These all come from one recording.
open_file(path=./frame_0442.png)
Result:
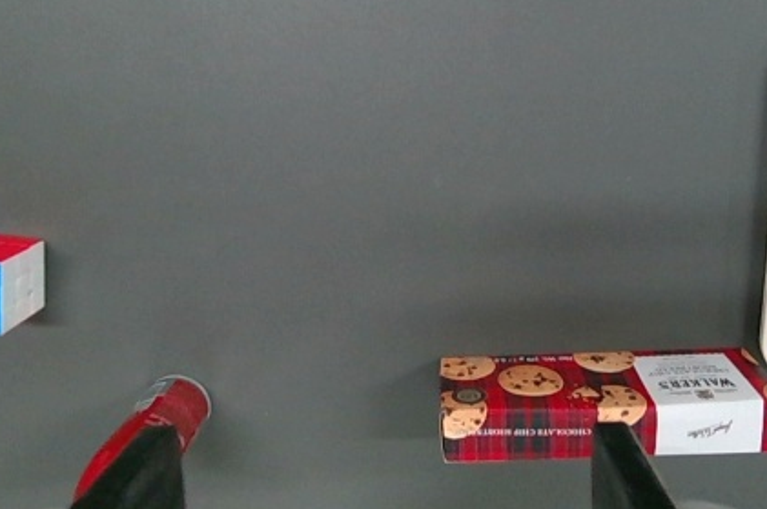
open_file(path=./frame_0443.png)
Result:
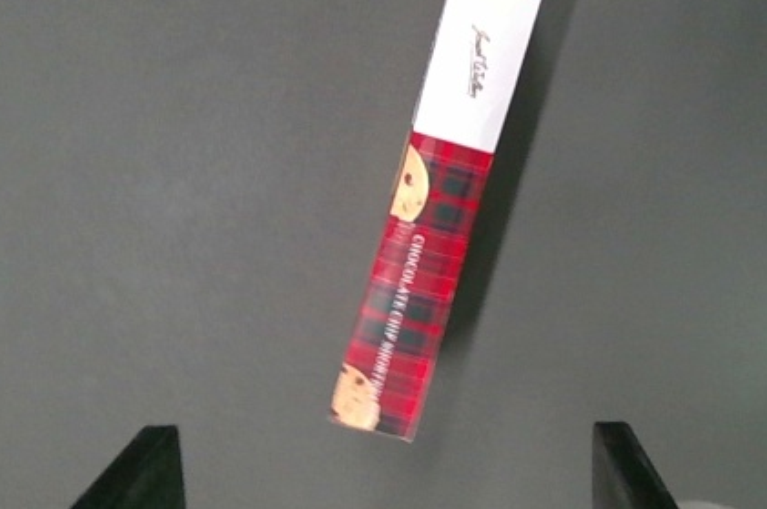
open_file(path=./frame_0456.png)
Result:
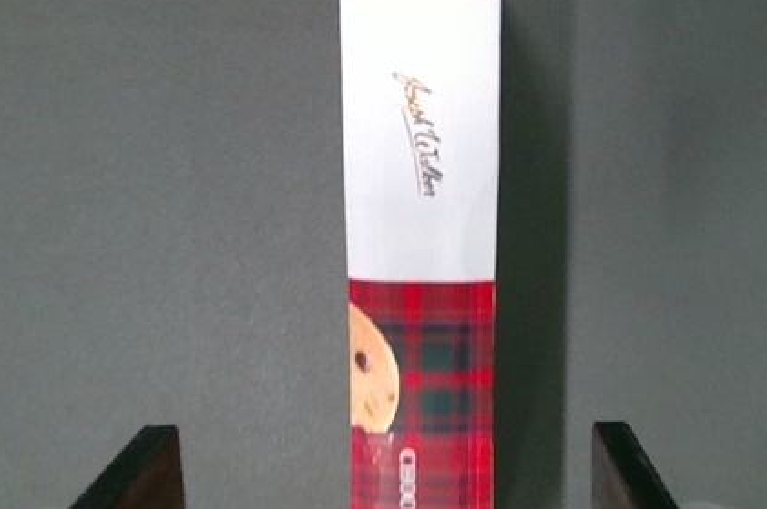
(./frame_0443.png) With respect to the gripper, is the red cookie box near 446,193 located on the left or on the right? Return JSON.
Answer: {"value": "right"}
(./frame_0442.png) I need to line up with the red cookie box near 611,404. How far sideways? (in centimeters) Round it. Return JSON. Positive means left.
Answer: {"left_cm": -13}
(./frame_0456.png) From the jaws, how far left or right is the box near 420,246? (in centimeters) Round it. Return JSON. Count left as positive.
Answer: {"left_cm": -1}
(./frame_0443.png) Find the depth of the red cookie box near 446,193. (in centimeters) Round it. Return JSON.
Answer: {"value_cm": 32}
